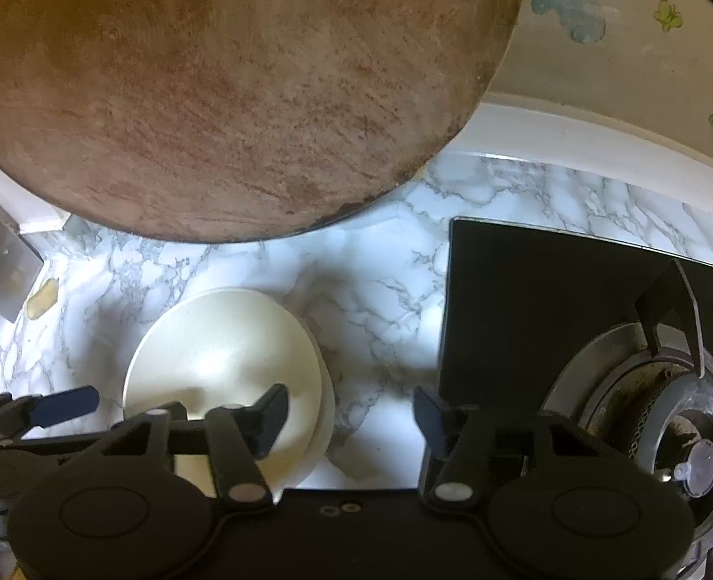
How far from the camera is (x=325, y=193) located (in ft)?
0.706

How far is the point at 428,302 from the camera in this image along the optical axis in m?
0.224

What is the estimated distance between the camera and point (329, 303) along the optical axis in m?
0.233

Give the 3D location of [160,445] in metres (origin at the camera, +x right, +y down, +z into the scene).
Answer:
(-0.046, 0.036, 0.067)

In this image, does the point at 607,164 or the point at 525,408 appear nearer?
the point at 525,408

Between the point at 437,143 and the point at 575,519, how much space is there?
0.575 feet

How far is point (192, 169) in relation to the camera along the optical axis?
0.197 meters

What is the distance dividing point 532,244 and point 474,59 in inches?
5.77

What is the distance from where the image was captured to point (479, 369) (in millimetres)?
192

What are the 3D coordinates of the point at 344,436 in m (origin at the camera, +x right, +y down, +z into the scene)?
(-0.007, 0.083, 0.188)

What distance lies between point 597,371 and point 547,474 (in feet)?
0.524

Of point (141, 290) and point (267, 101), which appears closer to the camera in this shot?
point (267, 101)

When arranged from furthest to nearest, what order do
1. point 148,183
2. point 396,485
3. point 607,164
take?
point 607,164 > point 148,183 > point 396,485

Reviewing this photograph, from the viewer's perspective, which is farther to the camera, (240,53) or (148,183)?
(148,183)

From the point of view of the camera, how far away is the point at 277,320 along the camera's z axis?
0.172m

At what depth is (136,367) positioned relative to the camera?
0.155 metres

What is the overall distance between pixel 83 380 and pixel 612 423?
0.388 m

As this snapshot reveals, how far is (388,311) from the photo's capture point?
22.5cm

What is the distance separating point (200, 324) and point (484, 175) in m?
0.247

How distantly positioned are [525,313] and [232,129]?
0.205 m

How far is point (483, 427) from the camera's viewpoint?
0.081 meters

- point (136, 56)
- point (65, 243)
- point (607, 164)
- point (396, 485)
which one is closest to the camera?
point (136, 56)

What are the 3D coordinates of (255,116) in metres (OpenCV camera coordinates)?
(-0.052, -0.091, 0.162)
